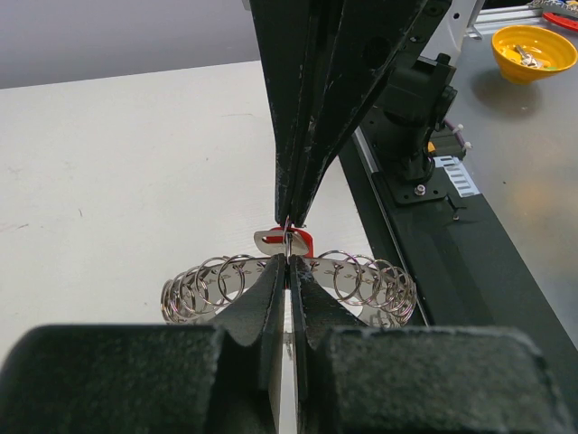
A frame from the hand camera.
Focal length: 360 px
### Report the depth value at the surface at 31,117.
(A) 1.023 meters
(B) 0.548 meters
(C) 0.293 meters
B

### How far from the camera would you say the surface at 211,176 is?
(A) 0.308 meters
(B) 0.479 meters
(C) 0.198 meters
B

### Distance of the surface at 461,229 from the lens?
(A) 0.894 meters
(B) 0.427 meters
B

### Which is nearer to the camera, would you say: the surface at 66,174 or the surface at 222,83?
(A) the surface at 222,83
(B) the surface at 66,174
B

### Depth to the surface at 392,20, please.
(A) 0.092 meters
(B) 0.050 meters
A

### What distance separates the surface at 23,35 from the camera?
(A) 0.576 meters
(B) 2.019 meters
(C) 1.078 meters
A

